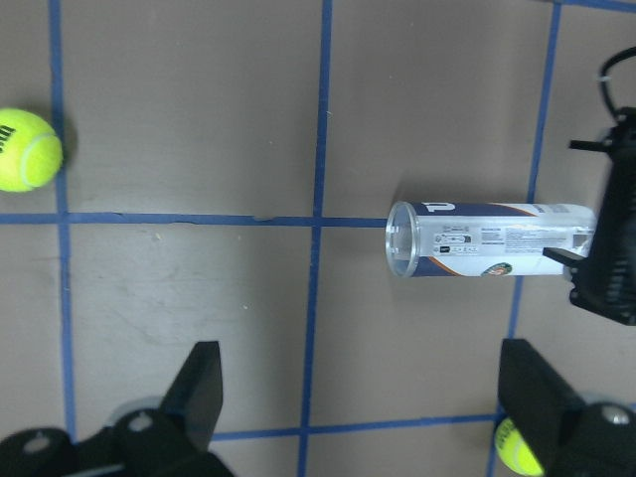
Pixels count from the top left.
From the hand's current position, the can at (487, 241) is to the right.
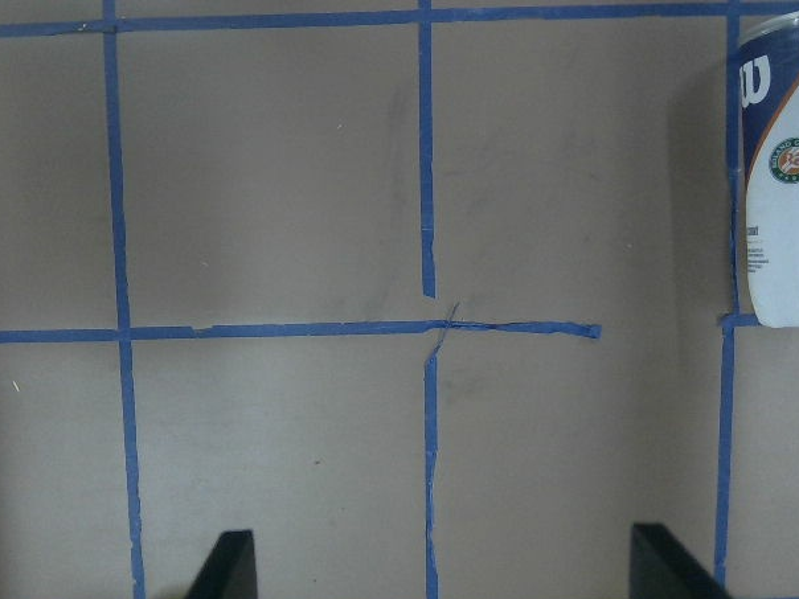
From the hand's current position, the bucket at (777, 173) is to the right.
